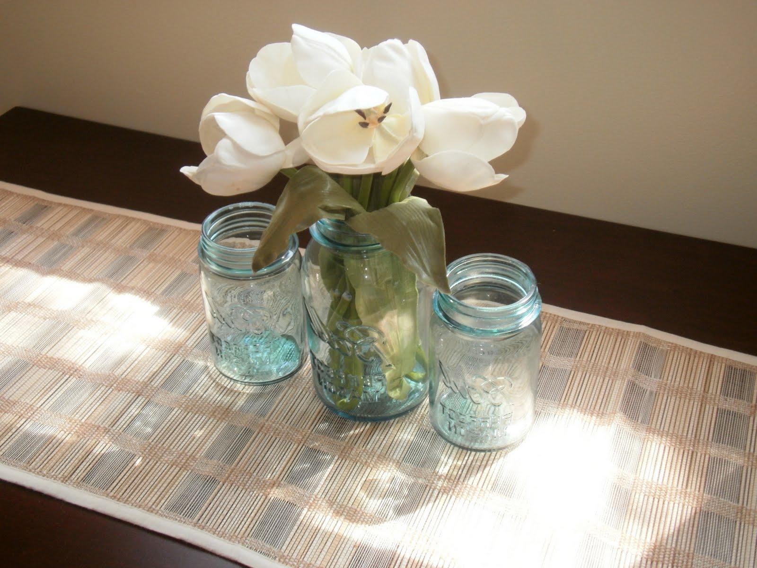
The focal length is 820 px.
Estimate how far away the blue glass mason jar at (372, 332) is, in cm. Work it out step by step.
Edges: (342, 221), (362, 420)
Physical span ≈ 17.3 cm
Span in the image = √((362 - 342)² + (420 - 221)²) = 200 px
Depth = focal length × physical span / span in the image = 820 × 17.3 / 200 = 70.9 cm
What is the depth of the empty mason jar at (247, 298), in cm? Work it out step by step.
Edges: (244, 201), (259, 384)
Physical span ≈ 17.7 cm
Span in the image = √((259 - 244)² + (384 - 201)²) = 184 px
Depth = focal length × physical span / span in the image = 820 × 17.7 / 184 = 78.9 cm
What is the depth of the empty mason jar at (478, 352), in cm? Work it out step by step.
Edges: (484, 253), (484, 450)
Physical span ≈ 17.1 cm
Span in the image = 450 - 253 = 197 px
Depth = focal length × physical span / span in the image = 820 × 17.1 / 197 = 71.2 cm
